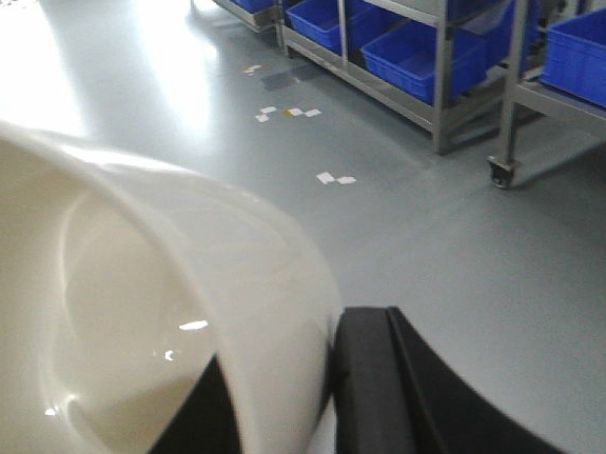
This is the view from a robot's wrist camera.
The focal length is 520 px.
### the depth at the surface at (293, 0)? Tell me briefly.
The camera is 2.68 meters from the surface at (293, 0).

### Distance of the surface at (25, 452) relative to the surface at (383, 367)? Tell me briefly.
0.11 meters

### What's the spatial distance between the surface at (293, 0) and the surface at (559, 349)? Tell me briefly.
Estimated: 2.16 meters.

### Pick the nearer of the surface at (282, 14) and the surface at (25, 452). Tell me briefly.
Going with the surface at (25, 452).

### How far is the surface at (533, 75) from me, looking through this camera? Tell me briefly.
It's 1.51 meters away.

